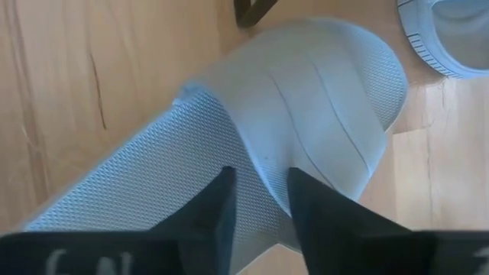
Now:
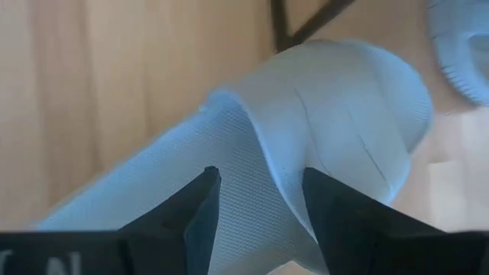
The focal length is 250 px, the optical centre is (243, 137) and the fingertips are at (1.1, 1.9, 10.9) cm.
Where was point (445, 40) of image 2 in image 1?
[411, 8]
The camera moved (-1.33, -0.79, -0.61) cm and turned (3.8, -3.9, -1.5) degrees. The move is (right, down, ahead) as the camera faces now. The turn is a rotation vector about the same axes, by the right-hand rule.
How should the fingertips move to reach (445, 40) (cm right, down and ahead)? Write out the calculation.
In image 1: (411, 8)
Lens distortion: small
Corrected for the turn = (411, 8) rotated by (-3.8, 3.9, 1.5) degrees = (434, 27)
Shift in y = 27 - 40 = -13 px
Pixels from centre = 27 - 137 = -110 px
Depth = (focal length * move down - pixels from centre * move ahead) / shift = (250 * (-0.79) - (-110) * (-0.61)) / (-13) = (-197.5 - 67.1) / (-13) = -264.6 / (-13) = 20.4 cm
Right of the camera ≈ 16.7 cm
Down from the camera ≈ -8.0 cm
Offset = (right, down, depth) - fingertips = (16.7, -8.0, 20.4) - (1.1, 1.9, 10.9) = (15.6, -9.9, 9.5) cm
Between the fingers? no
